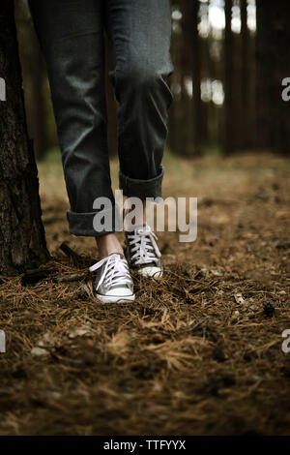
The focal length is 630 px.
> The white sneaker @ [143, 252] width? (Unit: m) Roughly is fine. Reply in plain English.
I'd put it at 0.1 m.
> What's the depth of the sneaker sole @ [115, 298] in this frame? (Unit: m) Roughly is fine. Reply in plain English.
Somewhere near 1.7 m.
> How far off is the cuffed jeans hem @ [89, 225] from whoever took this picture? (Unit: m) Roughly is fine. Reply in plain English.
I'd say 1.7 m.
